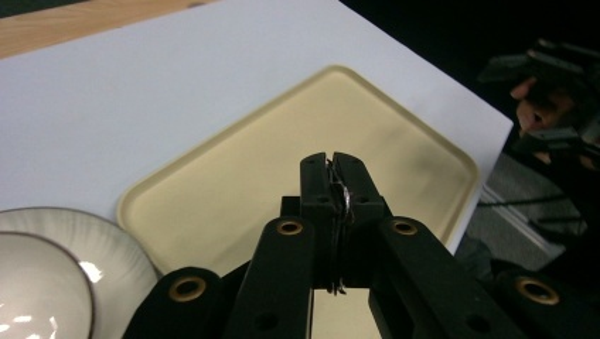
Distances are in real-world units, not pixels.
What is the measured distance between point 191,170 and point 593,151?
0.353 m

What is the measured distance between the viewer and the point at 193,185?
301 mm

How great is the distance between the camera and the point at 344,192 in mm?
88

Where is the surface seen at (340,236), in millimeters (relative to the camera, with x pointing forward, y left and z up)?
(83, -11, -18)

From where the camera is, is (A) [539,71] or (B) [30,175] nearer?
(B) [30,175]

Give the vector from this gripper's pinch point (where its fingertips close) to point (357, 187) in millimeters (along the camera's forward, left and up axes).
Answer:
(-24, -7, 2)

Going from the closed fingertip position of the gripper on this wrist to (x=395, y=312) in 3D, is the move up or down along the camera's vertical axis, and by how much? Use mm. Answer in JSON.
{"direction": "down", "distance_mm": 25}

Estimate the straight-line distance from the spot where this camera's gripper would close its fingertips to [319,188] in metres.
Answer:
0.024

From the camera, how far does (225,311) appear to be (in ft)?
0.192

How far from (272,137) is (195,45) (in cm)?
18.4

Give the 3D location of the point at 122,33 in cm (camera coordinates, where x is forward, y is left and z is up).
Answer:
(39.9, 23.3, 17.9)

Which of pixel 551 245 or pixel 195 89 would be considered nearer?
pixel 195 89

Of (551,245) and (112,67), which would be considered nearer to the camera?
(112,67)

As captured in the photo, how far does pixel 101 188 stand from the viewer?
0.277 metres

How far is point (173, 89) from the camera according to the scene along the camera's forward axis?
36.8 centimetres

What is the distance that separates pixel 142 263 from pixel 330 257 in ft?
0.641

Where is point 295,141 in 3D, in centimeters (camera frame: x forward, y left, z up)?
(37.2, 0.6, 3.4)

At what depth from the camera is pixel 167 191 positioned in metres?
0.290

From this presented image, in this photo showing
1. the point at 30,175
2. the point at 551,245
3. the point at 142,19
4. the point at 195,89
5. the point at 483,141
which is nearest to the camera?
the point at 30,175

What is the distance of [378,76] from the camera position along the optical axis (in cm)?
50.6

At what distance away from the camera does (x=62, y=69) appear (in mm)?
339

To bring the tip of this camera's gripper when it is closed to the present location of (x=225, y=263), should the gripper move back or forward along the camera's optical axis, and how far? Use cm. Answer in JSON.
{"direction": "forward", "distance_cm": 15.5}

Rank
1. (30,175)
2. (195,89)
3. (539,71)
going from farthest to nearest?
(195,89) → (539,71) → (30,175)

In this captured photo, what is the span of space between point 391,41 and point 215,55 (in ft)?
1.138

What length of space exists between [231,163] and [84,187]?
0.440 ft

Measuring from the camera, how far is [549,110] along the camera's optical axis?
1.005 ft

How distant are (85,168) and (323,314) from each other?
0.254m
